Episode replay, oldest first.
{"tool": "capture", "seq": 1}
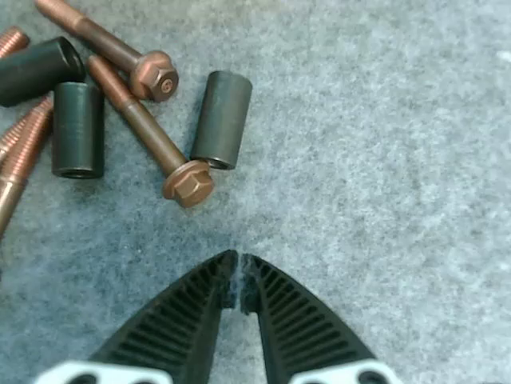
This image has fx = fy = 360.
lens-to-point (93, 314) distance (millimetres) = 136
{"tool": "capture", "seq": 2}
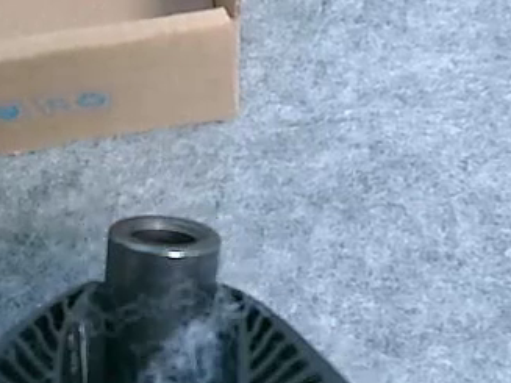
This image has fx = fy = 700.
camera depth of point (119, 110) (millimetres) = 187
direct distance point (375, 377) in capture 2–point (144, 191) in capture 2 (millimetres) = 79
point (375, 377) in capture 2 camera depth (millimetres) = 182
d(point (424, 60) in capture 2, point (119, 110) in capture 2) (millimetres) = 91
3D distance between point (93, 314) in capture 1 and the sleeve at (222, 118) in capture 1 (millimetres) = 88
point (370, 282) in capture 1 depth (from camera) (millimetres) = 133
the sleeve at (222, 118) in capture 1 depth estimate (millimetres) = 132
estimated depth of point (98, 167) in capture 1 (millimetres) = 135
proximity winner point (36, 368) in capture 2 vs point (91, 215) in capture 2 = point (36, 368) in capture 2
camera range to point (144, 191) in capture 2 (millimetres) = 198
